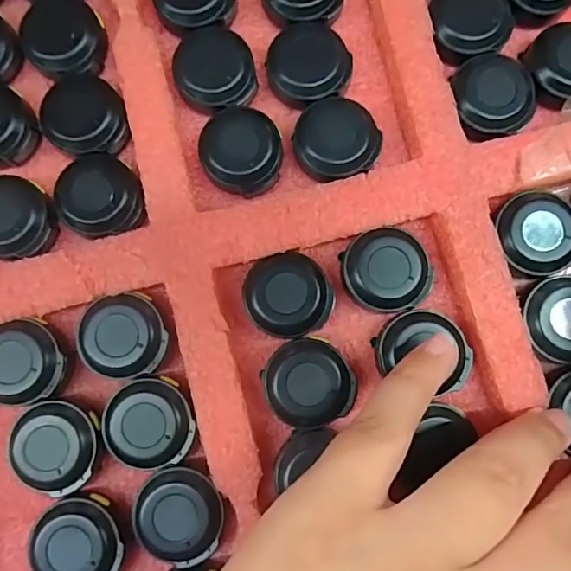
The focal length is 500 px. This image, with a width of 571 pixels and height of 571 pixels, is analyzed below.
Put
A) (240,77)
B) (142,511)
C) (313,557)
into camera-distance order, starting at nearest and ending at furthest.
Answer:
(313,557)
(142,511)
(240,77)

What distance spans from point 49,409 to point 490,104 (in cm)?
18.5

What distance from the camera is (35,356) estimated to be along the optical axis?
0.167 m

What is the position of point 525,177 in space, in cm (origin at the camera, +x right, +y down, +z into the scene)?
(8.4, -3.8, 17.5)

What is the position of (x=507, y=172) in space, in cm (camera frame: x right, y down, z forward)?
(7.7, -3.9, 17.4)

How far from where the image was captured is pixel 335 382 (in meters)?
0.166

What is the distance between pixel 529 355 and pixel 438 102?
0.092 m

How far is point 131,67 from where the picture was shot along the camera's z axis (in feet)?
0.590

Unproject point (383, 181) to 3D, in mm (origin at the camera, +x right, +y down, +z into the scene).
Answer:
(34, -36, 174)

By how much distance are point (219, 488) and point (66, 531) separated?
0.165ft

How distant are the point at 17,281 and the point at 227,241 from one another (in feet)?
0.237

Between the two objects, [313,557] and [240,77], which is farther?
[240,77]

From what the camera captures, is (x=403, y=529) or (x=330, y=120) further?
(x=330, y=120)

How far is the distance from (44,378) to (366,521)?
113mm

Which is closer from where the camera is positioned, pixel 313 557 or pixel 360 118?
pixel 313 557

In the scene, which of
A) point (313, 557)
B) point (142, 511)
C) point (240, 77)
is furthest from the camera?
point (240, 77)

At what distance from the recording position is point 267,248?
17.2 cm

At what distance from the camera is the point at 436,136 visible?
17.5 cm

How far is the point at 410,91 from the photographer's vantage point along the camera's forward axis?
7.01 inches

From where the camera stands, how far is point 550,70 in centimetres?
17.8

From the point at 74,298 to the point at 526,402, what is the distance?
15.4cm

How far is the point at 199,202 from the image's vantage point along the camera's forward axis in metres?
0.185

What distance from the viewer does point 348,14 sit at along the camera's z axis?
0.193m
